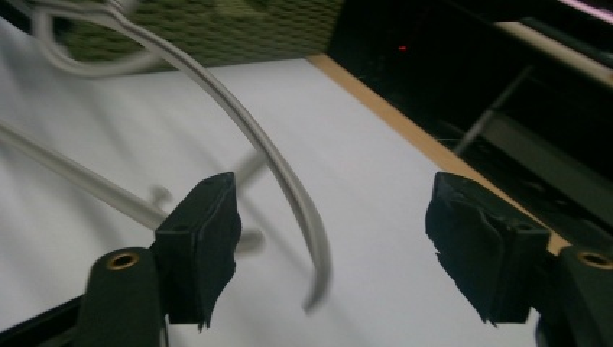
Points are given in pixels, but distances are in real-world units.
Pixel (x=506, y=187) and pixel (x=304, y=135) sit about 174 centimetres from each other.
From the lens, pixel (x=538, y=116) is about 139 centimetres away.
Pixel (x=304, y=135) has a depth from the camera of 38 centimetres.
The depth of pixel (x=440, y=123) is 178 centimetres.
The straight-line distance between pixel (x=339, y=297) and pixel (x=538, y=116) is 157 centimetres.
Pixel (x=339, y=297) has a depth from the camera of 25 centimetres.
